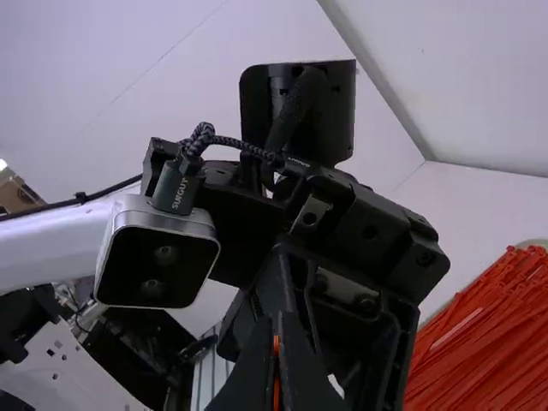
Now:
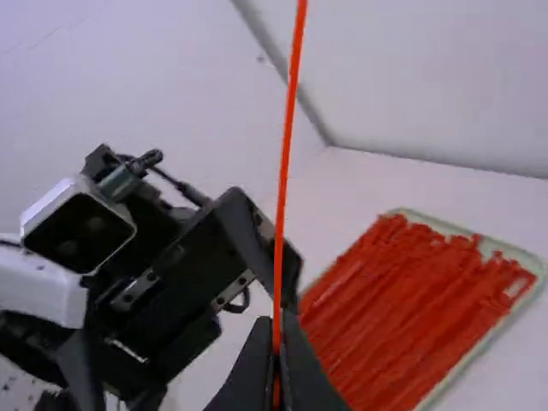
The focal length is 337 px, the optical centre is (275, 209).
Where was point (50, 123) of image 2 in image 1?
hidden
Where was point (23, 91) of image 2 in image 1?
[132, 116]
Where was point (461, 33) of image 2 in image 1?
out of view
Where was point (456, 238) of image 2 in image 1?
out of view
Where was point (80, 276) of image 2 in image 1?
moved
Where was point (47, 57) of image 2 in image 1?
[153, 84]
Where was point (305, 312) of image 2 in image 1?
[418, 358]
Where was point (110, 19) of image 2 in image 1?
[208, 43]
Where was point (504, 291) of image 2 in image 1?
out of view
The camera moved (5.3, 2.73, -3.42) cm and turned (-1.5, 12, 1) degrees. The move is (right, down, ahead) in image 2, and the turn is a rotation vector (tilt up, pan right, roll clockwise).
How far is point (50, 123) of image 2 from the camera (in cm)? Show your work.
In image 1: hidden, so can't triangulate
Depth ~ 71.7 cm
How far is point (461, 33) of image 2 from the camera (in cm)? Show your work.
In image 1: out of view, so can't triangulate
Depth ~ 43.8 cm
